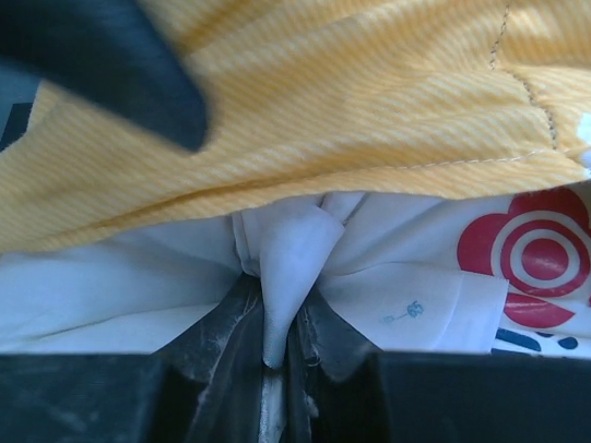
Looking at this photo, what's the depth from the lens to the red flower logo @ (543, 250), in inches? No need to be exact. It's 5 in away.
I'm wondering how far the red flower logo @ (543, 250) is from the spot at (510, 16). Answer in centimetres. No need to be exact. It comes to 6 cm.
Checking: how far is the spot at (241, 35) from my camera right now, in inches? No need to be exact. I'd estimate 4 in.
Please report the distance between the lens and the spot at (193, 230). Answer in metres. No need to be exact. 0.12 m.
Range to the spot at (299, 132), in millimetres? It's about 103 mm away.
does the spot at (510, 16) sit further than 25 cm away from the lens nope
